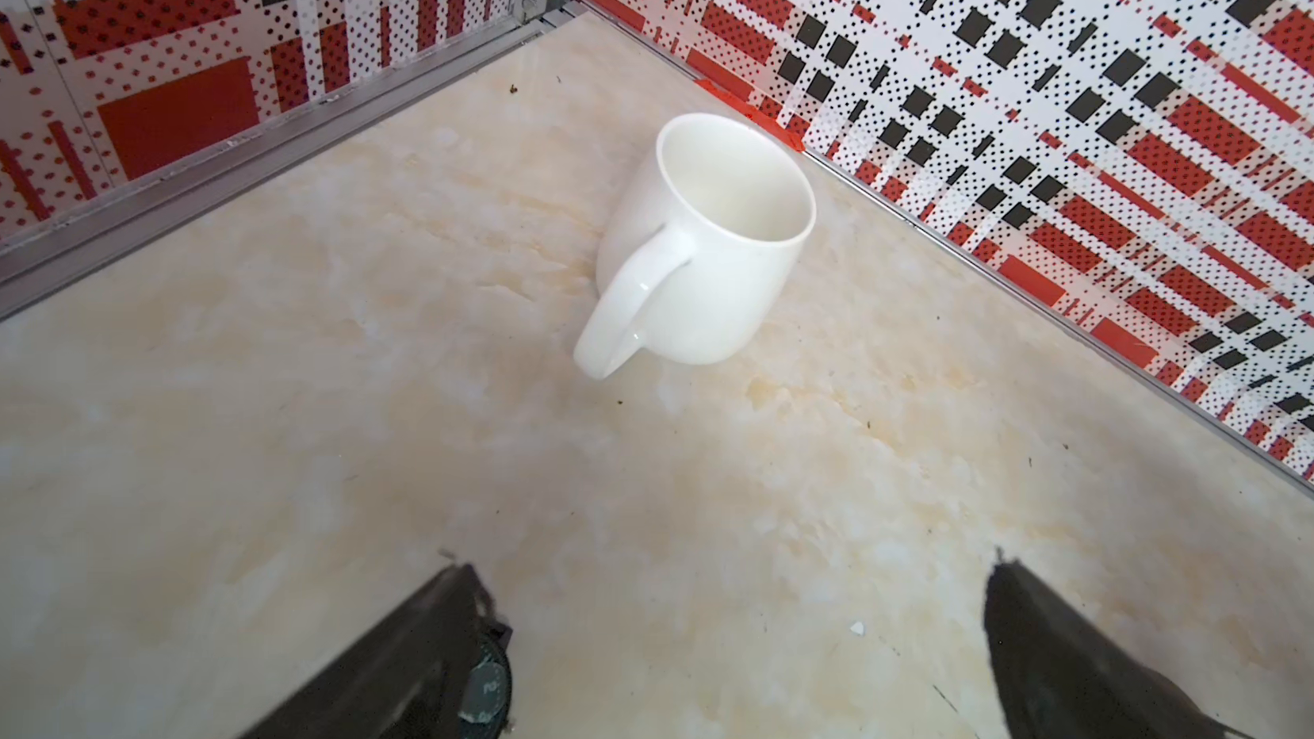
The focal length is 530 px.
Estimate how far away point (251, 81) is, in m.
0.29
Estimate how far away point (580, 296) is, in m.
0.28
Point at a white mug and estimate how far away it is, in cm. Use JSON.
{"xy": [739, 193], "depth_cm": 28.1}
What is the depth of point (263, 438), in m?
0.19
